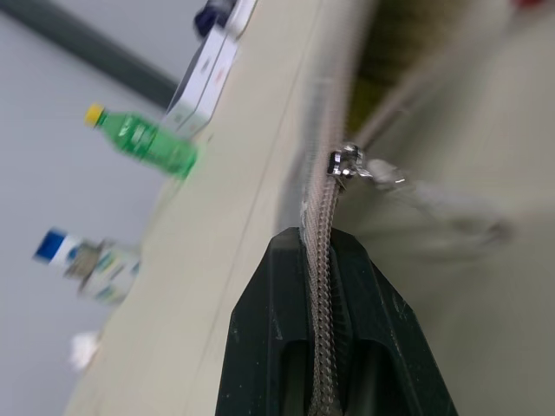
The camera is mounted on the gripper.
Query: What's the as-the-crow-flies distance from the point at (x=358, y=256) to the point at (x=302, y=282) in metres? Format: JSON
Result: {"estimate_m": 0.013}
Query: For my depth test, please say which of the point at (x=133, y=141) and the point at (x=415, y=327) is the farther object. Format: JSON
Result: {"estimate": "point at (x=133, y=141)"}
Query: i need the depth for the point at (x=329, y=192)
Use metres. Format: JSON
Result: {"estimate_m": 0.077}
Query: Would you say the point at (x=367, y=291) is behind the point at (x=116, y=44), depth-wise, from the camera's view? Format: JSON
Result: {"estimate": false}
